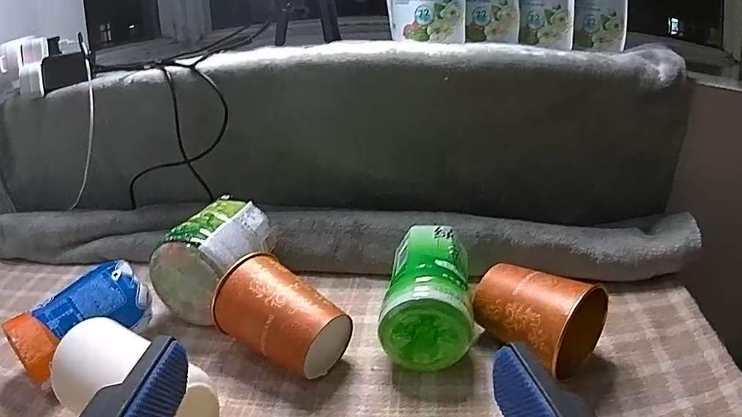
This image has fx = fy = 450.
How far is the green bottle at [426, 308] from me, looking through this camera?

27.6cm

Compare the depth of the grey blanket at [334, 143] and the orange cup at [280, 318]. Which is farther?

the grey blanket

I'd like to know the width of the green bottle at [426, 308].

5.9cm

